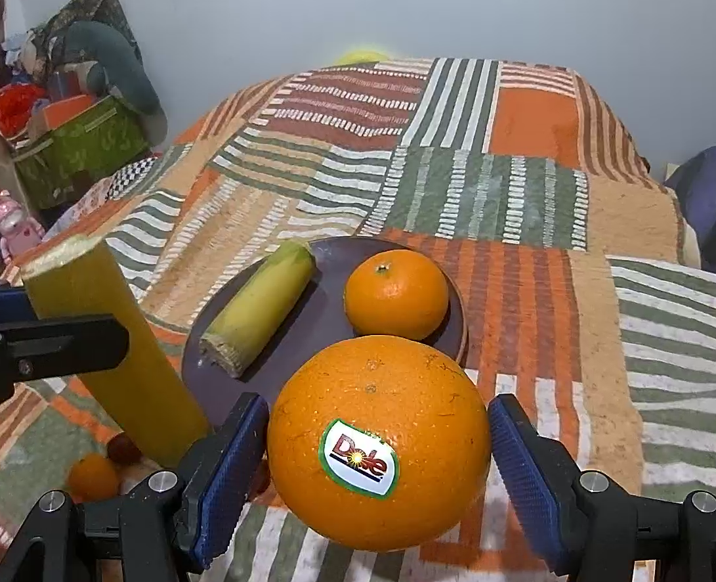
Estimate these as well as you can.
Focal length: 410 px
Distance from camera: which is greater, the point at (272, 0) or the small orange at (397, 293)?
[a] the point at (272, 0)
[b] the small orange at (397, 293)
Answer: [a] the point at (272, 0)
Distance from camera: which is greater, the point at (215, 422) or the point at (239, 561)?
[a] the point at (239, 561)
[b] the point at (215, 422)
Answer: [b] the point at (215, 422)
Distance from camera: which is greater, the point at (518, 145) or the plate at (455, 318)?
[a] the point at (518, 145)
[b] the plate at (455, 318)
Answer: [a] the point at (518, 145)
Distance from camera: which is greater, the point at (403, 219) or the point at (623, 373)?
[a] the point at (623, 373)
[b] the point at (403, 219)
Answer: [b] the point at (403, 219)
